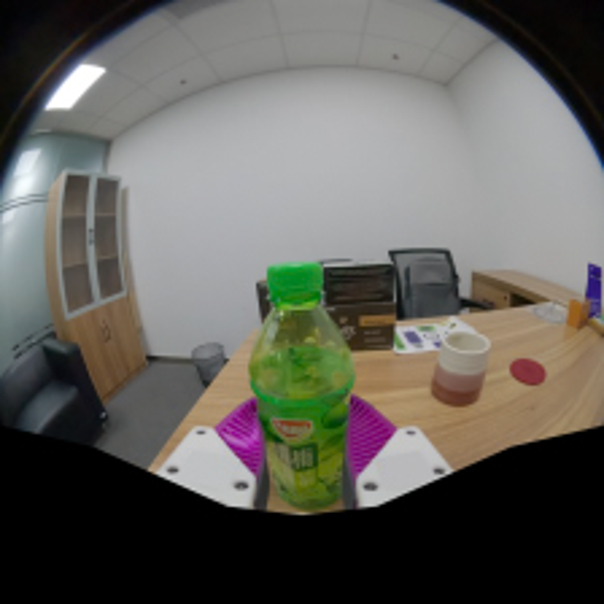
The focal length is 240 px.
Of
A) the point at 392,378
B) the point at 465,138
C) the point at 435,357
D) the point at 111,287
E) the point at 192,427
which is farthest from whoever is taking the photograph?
the point at 111,287

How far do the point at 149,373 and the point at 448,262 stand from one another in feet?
8.80

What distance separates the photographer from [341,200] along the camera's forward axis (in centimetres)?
155.1

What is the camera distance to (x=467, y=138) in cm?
125.3

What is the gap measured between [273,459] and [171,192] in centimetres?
214.5

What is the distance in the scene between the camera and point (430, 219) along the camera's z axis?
1513 mm

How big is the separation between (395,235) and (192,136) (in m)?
1.89

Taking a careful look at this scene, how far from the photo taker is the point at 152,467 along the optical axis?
173mm

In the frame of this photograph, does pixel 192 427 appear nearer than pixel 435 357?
Yes

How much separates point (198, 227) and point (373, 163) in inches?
56.58

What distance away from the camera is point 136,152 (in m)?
1.54

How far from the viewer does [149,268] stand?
1821 millimetres

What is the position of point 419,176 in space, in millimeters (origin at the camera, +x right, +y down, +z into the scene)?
(873, -936, 1437)

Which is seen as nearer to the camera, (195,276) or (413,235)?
(413,235)

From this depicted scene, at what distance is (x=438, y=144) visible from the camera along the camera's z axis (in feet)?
4.37

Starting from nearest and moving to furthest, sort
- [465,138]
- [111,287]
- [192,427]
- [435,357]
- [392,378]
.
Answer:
[192,427] → [392,378] → [435,357] → [465,138] → [111,287]

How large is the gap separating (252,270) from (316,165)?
921 millimetres

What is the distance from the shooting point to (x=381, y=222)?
156.0 cm

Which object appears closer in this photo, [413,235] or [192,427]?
[192,427]

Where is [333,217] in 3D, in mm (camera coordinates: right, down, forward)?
(208, -591, 1586)

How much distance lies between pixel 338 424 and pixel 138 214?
94.82 inches

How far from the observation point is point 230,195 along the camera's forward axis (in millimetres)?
1607

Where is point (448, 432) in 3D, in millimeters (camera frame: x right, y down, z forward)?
(170, 154, 201)
